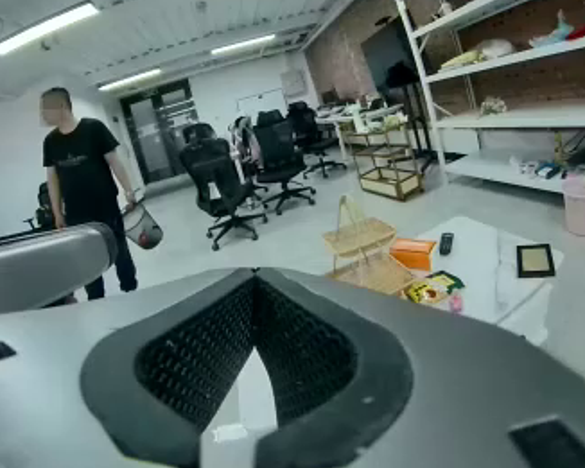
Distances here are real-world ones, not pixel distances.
As the crow flies, the spot at x=440, y=146 to the spot at x=255, y=17 is 3.76 meters.
As far as I can tell, the spot at x=257, y=251 is 2.44 meters from the camera.
The spot at x=356, y=183 sits 3.31 meters from the camera.
The vector from the spot at x=356, y=183 to the spot at x=257, y=251 has a length of 1.58 meters.
Of the spot at x=440, y=146 and the spot at x=255, y=17, the lower depth value goes to the spot at x=440, y=146.
